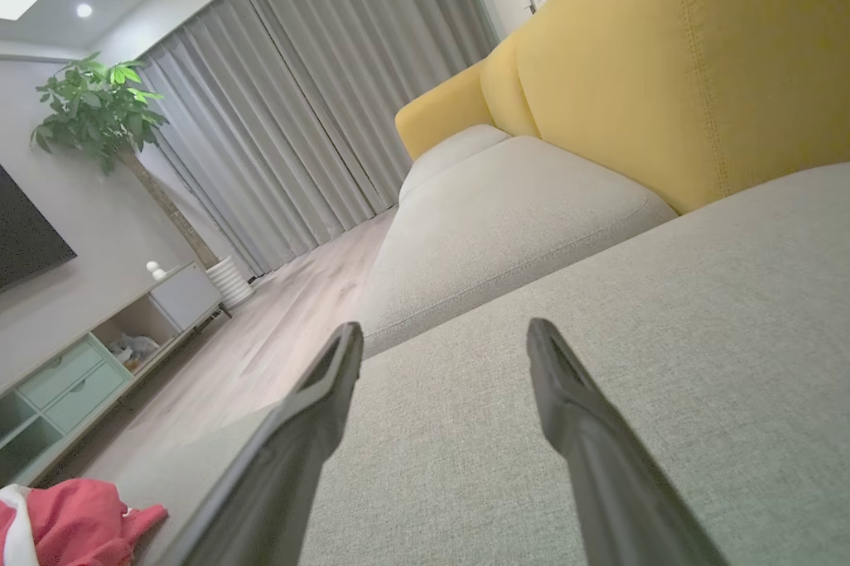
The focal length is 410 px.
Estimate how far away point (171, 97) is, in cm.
330.6
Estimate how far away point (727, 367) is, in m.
0.229
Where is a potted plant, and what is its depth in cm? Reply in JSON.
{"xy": [99, 107], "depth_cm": 248.9}
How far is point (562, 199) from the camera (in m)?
0.664
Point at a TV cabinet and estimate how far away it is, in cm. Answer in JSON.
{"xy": [75, 368], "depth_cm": 186.8}
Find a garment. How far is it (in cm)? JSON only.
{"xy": [57, 520], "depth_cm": 32.9}
